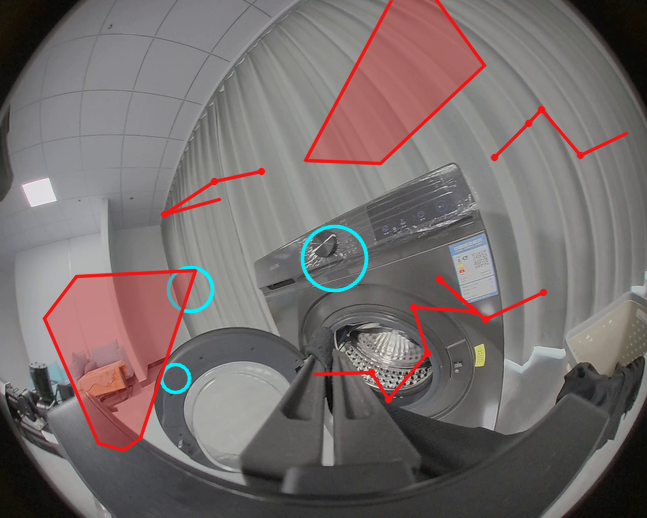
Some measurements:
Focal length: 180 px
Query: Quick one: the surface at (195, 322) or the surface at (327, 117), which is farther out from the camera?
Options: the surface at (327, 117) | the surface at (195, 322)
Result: the surface at (195, 322)
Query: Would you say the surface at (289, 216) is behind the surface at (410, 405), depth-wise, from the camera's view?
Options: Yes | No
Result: Yes
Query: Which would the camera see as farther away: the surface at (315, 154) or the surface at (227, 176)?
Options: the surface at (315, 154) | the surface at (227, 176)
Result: the surface at (227, 176)
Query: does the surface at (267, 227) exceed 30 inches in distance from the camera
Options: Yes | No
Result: Yes
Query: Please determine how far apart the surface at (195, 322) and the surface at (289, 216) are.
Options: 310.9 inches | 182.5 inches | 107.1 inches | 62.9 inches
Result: 107.1 inches
